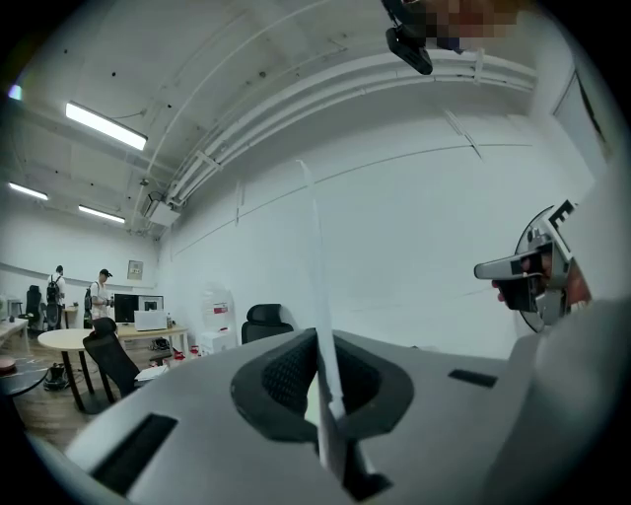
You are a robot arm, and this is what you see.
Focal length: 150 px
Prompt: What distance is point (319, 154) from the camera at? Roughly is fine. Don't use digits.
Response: One hundred thirty-two centimetres.

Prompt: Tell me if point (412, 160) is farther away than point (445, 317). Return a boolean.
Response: True

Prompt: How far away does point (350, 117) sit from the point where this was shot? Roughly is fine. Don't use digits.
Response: One hundred twenty-four centimetres.

